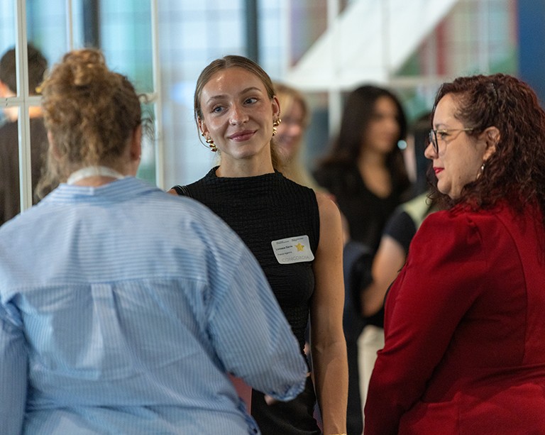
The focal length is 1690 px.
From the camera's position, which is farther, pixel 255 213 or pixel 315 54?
pixel 315 54

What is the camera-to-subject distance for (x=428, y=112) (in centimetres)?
881

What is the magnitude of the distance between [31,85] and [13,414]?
1703mm

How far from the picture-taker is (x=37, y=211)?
313 centimetres

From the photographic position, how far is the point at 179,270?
3020 mm

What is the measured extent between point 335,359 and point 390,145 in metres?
4.93

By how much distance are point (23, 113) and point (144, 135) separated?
116cm

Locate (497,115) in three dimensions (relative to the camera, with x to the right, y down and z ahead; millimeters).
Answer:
(536, -243, 4031)

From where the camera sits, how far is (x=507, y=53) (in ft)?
57.4

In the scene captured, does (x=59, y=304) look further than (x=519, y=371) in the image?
No

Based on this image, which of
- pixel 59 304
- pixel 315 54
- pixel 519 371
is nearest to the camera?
pixel 59 304

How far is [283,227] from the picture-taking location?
4336mm

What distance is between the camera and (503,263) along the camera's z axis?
384cm

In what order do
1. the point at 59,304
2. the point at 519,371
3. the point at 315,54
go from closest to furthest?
the point at 59,304 < the point at 519,371 < the point at 315,54

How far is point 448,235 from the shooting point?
12.7 ft

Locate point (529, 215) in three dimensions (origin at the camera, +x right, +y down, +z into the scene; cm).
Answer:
(61, -1, 401)

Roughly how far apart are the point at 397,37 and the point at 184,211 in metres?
15.1

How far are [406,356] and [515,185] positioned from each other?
48 centimetres

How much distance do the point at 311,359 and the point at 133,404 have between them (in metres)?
1.61

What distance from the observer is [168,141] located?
16750 mm

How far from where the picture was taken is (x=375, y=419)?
4.12 metres

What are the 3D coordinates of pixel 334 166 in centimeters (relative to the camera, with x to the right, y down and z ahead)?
(33, -27, 909)

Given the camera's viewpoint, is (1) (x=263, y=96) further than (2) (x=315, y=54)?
No
